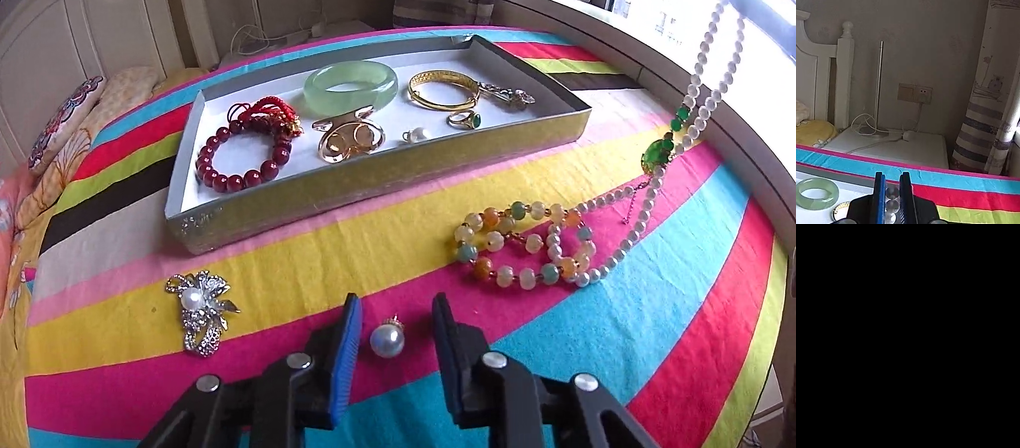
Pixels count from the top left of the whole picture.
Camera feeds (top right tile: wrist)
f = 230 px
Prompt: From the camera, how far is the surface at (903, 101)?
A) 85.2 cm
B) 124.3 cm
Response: B) 124.3 cm

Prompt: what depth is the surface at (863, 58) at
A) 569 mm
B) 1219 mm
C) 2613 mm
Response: B) 1219 mm

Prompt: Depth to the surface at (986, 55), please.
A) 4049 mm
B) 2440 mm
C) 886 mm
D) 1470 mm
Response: C) 886 mm

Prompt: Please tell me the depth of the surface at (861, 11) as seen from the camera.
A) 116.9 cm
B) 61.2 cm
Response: A) 116.9 cm

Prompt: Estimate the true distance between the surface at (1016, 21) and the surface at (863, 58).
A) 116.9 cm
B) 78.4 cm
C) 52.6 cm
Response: B) 78.4 cm

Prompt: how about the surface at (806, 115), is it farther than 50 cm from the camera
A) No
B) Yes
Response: B) Yes

